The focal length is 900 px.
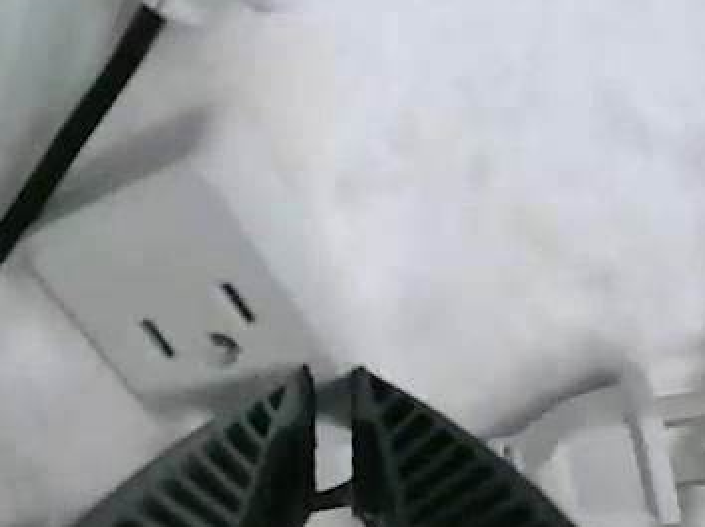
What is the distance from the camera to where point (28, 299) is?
131 mm

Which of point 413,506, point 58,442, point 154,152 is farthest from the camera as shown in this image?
point 58,442

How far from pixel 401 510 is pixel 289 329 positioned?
34 millimetres

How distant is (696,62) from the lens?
0.11 m

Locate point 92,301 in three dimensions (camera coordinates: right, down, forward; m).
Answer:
(-0.036, 0.005, 0.125)

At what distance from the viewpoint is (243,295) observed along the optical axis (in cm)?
12.1

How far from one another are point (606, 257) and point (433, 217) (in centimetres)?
2.5

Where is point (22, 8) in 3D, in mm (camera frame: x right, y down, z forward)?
(-30, -23, 81)

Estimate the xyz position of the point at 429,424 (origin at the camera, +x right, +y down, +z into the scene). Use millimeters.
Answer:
(9, 20, 111)

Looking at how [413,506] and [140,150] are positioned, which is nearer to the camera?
[413,506]

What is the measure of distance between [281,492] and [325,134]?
0.148 feet

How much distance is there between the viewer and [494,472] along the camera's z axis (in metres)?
0.10

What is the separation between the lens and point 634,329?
0.13m

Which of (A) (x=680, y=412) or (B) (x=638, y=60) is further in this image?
(A) (x=680, y=412)

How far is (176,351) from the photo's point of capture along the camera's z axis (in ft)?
0.42

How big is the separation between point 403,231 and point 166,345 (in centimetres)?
3.7

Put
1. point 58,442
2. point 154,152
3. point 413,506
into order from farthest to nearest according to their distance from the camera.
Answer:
point 58,442 > point 154,152 > point 413,506

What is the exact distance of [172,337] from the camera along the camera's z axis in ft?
0.41

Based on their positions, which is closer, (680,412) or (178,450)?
(178,450)

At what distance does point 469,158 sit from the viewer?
0.386 feet

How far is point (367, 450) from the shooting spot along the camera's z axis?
0.11m

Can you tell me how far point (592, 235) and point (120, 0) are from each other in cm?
6.9
